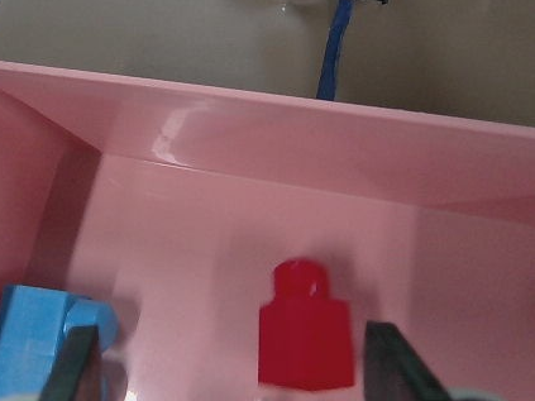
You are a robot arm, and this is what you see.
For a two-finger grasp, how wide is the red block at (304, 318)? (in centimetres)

4.3

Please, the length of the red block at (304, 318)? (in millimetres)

62

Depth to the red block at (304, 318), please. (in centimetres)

28.4

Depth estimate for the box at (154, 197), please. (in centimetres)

34.1

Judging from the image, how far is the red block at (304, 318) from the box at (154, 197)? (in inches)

4.2

